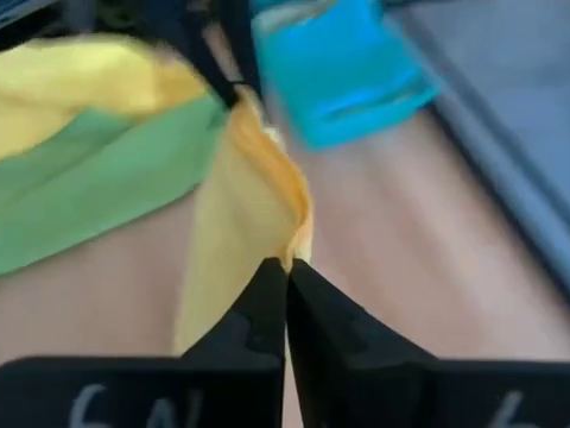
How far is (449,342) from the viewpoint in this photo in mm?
421

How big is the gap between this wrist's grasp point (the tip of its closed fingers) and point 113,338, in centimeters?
29.2

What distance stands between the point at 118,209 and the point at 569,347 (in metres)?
0.51

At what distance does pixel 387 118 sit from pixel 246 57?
0.40m

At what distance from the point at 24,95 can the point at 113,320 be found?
0.26 metres

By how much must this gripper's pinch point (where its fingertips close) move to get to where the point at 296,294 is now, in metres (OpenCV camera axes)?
(0.003, -0.001, -0.022)

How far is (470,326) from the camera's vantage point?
436mm

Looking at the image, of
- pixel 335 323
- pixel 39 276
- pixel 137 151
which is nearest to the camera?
pixel 335 323

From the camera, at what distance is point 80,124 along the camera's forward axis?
0.40 meters

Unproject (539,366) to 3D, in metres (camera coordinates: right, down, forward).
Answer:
(0.024, 0.014, 0.038)

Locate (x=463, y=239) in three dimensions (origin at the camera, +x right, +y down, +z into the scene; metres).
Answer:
(0.213, 0.031, 0.487)

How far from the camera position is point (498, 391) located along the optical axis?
0.126ft

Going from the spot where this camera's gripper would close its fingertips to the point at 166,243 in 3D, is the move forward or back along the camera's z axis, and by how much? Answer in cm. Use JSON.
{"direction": "forward", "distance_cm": 28.1}

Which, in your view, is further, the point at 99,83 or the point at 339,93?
the point at 339,93

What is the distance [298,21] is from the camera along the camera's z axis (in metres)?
0.55

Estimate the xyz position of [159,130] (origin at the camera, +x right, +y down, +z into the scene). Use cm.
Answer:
(-13.8, -9.2, 41.6)

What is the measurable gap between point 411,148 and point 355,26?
7.03 inches

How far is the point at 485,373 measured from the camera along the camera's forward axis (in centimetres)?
3.8

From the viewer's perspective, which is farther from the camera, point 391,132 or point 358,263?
point 391,132

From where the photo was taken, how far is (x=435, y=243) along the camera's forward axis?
0.47m

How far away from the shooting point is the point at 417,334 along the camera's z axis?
1.365 ft

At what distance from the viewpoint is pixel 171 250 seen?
0.39 meters

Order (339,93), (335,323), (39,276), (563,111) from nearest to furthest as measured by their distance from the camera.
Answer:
(335,323)
(39,276)
(339,93)
(563,111)

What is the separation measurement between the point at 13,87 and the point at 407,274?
477 mm

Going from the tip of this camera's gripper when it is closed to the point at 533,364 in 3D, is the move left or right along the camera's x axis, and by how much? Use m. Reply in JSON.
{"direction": "right", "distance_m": 0.024}

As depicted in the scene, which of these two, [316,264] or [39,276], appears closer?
[39,276]

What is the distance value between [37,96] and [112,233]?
0.581 feet
